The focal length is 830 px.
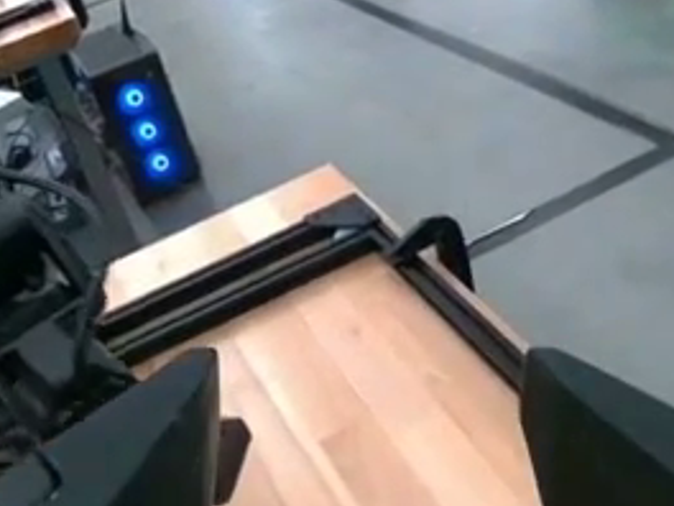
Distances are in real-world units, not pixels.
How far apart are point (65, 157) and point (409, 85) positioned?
4.085 feet

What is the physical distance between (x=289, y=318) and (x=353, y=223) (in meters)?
0.125

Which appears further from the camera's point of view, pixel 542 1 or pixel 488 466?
pixel 542 1

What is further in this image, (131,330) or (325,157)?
(325,157)

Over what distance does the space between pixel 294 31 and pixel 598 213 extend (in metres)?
1.980

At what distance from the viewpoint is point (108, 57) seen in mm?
2601

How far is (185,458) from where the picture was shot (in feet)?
0.279

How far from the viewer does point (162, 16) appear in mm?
4349

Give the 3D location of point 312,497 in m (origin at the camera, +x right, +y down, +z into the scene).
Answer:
(-0.018, 0.177, 0.604)

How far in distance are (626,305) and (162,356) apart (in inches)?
54.62

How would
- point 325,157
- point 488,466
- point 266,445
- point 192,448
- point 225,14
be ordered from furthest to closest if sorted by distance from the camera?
point 225,14 → point 325,157 → point 266,445 → point 488,466 → point 192,448

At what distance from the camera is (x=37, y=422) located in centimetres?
43.6

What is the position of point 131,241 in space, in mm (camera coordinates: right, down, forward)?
(-592, -33, 2365)

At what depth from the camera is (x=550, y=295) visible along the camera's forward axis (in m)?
1.978

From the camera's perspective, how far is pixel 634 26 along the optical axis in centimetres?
297.9

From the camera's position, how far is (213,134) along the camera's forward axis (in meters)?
3.105

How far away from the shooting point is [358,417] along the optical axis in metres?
0.655

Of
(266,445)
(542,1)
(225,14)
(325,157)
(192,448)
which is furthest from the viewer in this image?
(225,14)

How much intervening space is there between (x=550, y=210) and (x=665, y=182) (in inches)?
12.01

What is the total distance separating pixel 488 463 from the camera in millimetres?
590

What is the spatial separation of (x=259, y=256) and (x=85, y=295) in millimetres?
400

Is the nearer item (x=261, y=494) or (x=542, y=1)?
(x=261, y=494)

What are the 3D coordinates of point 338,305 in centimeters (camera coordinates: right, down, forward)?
(0.0, 4.8, 77.2)
